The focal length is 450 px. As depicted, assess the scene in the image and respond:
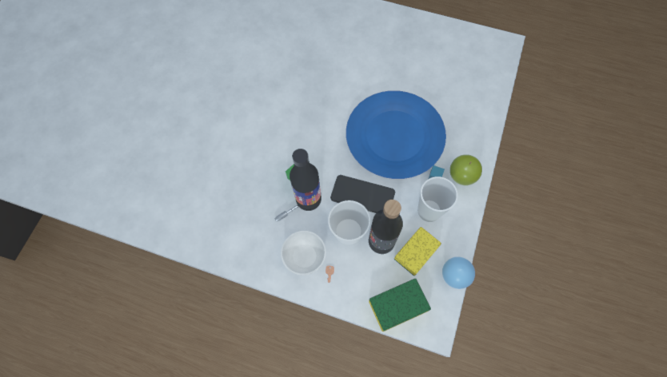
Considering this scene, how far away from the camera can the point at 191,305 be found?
1634 millimetres

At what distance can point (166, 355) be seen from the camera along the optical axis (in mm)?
1574

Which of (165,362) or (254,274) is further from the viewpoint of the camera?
(165,362)

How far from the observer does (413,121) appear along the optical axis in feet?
3.625

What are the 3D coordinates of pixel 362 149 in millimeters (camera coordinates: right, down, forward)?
(70, -93, 1071)

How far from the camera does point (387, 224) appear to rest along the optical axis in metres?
0.826

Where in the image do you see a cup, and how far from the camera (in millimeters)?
(436, 198), 1010 millimeters

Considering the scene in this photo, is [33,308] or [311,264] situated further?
[33,308]

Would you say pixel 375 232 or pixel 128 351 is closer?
pixel 375 232

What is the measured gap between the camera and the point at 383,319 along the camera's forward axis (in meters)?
0.905

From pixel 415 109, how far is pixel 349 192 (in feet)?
0.904

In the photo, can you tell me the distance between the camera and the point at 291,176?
2.940 feet

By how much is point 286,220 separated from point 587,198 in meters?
1.330

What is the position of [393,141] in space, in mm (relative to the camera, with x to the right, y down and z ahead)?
(145, -114, 1085)

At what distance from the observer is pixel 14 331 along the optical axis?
161.2 cm

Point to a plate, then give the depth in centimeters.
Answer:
(396,134), 109.2 centimeters

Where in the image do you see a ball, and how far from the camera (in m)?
(458,272), 0.906 m

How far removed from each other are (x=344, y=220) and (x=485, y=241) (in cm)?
89.4

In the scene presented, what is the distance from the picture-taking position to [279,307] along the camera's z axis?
1627 millimetres

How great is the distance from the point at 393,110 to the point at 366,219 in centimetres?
31.9
